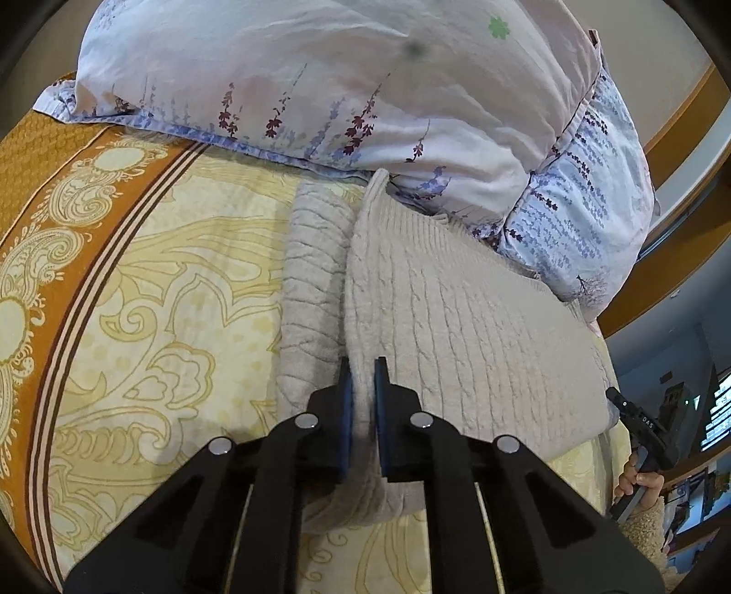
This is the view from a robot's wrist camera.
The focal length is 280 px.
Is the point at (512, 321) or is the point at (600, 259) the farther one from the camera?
the point at (600, 259)
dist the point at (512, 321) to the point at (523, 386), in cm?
6.8 cm
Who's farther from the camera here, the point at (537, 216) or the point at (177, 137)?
the point at (537, 216)
